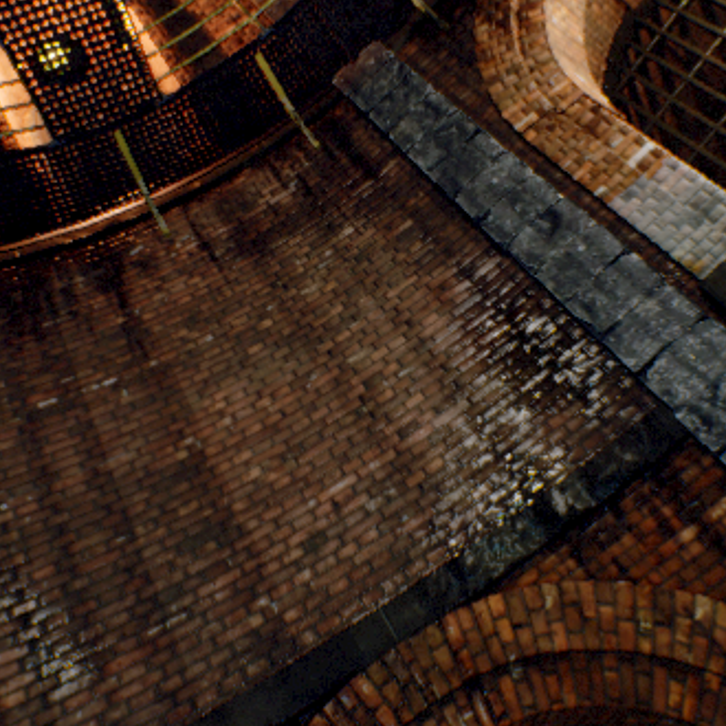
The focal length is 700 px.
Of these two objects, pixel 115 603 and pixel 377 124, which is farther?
pixel 377 124

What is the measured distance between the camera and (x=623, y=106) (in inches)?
375

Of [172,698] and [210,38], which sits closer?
[172,698]

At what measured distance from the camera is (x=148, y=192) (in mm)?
7202

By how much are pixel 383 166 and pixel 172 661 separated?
4.73 meters

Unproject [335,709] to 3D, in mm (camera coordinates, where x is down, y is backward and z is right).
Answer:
(2087, -4577, -168)

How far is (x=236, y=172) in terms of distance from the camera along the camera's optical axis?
757 cm

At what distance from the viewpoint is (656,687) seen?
178 inches

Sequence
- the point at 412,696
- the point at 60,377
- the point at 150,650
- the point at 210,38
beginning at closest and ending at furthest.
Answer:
the point at 412,696 < the point at 150,650 < the point at 60,377 < the point at 210,38

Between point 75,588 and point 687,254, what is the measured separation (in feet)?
16.6

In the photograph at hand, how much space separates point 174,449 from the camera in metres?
5.83

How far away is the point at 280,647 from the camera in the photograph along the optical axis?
4935 millimetres

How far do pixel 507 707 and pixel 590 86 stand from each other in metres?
5.54

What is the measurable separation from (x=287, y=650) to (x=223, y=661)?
42 centimetres

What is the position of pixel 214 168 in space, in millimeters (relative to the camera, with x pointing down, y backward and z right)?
(-2167, -7538, -1629)

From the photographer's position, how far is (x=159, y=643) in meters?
4.94

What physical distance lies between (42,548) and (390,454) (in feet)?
8.60

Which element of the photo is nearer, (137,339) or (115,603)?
(115,603)

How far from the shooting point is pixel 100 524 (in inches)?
213

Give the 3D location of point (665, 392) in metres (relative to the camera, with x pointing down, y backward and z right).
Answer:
(0.18, -4.97, 2.12)

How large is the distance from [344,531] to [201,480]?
3.99 feet

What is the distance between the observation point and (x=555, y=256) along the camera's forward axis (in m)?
5.66

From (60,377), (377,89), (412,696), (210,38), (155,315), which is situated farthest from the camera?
(210,38)
